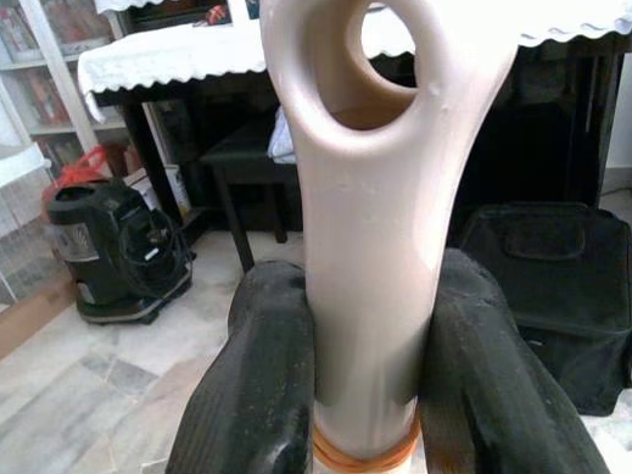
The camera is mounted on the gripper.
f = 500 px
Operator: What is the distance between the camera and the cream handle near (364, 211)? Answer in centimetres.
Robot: The camera sees the cream handle near (364, 211) at a depth of 6.7 cm.
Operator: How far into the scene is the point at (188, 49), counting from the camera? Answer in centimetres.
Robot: Along the camera's viewing axis, the point at (188, 49) is 123.1 cm out.
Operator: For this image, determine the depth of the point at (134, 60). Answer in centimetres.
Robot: As far as I can tell, the point at (134, 60) is 129.7 cm from the camera.
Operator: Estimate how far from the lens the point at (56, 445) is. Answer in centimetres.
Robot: The camera sees the point at (56, 445) at a depth of 105.9 cm.
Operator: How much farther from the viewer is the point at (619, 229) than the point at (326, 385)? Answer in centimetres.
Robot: The range offset of the point at (619, 229) beyond the point at (326, 385) is 94.5 cm.
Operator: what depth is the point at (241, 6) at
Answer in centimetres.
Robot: Relative to the camera, the point at (241, 6) sits at a depth of 122.7 cm.
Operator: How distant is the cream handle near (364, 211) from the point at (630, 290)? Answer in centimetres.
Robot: The distance of the point at (630, 290) from the cream handle near (364, 211) is about 97.9 cm.
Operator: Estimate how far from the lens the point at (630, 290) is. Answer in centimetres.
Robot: The depth at the point at (630, 290) is 86.9 cm.
